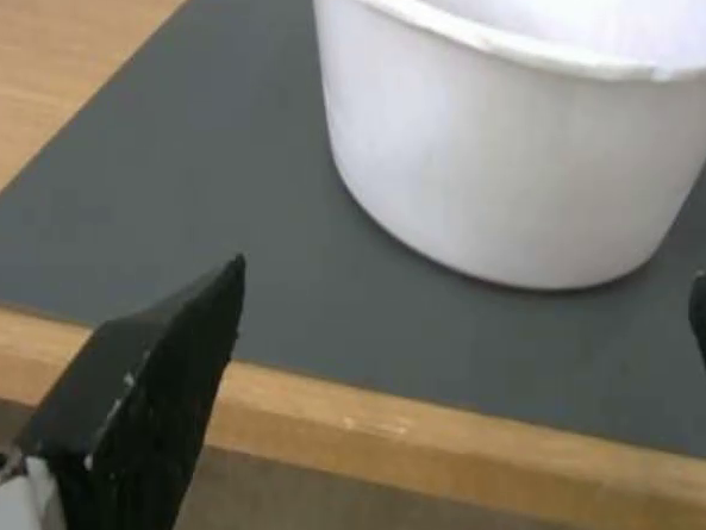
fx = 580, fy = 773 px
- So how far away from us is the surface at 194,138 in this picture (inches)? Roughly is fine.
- That's 12in.
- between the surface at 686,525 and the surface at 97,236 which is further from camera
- The surface at 97,236, I'd say.
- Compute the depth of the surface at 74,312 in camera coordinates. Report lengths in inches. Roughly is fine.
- I'd say 9in.
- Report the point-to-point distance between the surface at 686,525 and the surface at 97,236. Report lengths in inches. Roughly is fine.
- They're about 10in apart.
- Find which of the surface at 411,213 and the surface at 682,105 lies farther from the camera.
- The farther one is the surface at 411,213.
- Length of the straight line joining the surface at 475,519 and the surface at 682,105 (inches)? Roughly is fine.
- They're about 35in apart.
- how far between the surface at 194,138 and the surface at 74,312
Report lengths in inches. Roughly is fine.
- It's about 4in.
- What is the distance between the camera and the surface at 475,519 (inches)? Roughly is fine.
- That's 39in.
